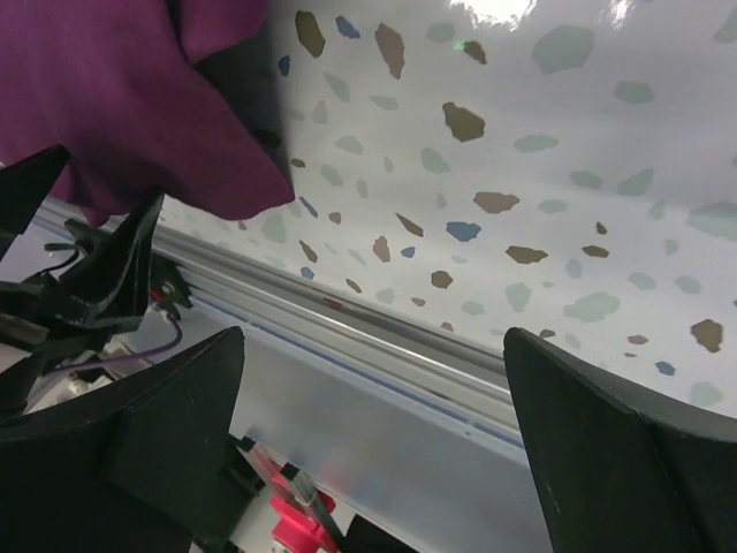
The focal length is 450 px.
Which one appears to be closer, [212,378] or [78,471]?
[78,471]

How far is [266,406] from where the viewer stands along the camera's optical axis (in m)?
0.636

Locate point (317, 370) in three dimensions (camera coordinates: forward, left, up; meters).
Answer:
(0.446, 0.060, -0.085)

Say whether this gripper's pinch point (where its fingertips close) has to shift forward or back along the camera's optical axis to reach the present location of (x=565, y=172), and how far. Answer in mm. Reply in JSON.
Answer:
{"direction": "forward", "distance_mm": 27}

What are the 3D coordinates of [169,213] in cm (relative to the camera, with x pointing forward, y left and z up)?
(39.4, 18.2, 6.1)

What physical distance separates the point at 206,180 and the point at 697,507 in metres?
0.258

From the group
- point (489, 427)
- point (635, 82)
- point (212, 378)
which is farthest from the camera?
point (489, 427)

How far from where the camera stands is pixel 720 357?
0.640 feet

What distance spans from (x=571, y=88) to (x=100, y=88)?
0.682ft

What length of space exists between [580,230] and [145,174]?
235 millimetres

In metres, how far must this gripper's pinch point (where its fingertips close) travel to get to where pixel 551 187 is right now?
0.098

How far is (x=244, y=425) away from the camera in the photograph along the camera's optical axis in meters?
0.804

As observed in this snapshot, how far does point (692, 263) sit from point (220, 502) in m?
2.243

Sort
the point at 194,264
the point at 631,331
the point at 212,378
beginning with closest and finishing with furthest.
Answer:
the point at 212,378, the point at 631,331, the point at 194,264

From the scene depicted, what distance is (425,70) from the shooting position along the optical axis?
0.587 ft

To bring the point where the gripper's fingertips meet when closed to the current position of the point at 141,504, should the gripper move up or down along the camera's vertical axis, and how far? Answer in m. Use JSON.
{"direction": "down", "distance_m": 0.024}

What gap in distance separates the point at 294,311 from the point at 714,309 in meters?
0.294

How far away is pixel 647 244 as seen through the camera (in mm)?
179

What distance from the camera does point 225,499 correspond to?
6.653 feet

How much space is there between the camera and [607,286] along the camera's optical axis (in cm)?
20.2

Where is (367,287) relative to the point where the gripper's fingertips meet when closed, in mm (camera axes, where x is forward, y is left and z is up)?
(157, 5, 15)

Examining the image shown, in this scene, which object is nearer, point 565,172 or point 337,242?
point 565,172

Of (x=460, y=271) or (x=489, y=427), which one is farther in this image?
(x=489, y=427)

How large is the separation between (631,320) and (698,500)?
0.542ft

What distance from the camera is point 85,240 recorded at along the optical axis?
538 millimetres

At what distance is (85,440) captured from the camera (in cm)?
6.9

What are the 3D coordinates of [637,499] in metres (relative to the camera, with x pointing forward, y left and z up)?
(0.074, -0.043, -0.036)
